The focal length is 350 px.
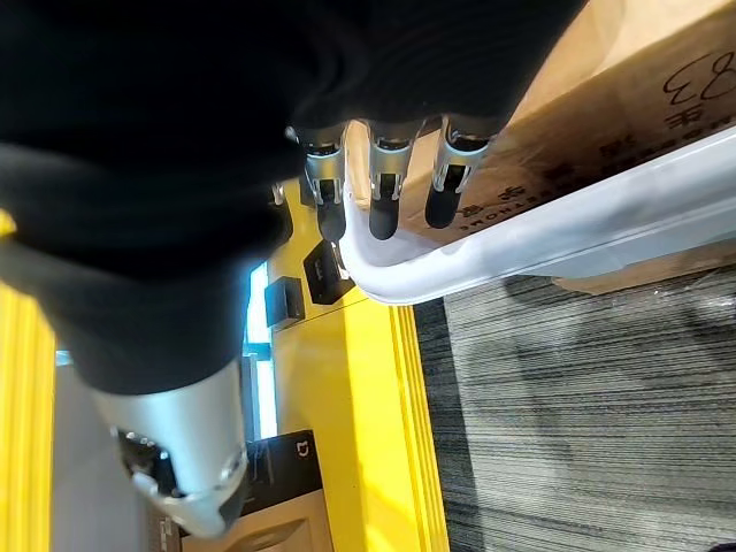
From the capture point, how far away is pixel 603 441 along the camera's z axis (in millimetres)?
484

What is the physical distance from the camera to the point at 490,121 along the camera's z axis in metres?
0.083

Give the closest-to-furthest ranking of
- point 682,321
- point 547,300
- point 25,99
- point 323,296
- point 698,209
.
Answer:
point 25,99 → point 698,209 → point 682,321 → point 547,300 → point 323,296

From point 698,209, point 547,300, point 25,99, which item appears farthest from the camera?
point 547,300

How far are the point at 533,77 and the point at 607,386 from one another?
0.556 m

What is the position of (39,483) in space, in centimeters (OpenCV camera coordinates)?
(-29.3, 18.1, 31.4)

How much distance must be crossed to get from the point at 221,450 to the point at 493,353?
0.593 m

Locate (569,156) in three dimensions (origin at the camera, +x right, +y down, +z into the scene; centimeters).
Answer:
(10.9, -6.7, 17.8)

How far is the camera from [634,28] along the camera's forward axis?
0.126m

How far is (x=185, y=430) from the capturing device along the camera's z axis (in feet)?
0.258

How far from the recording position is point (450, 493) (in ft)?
2.108

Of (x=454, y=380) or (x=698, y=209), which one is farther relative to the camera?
(x=454, y=380)

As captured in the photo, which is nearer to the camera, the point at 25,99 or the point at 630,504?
the point at 25,99

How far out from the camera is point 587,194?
0.448 ft

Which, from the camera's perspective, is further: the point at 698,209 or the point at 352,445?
the point at 352,445

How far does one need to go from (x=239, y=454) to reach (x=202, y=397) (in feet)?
0.100

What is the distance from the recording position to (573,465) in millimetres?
507

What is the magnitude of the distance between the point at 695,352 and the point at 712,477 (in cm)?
14.8

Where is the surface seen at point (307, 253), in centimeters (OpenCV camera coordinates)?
(-10.6, -7.3, 73.3)

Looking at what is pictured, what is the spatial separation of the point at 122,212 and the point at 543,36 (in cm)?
7.0

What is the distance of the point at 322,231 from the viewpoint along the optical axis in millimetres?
147

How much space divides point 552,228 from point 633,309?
447mm

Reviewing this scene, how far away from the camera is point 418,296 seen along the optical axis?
0.669ft
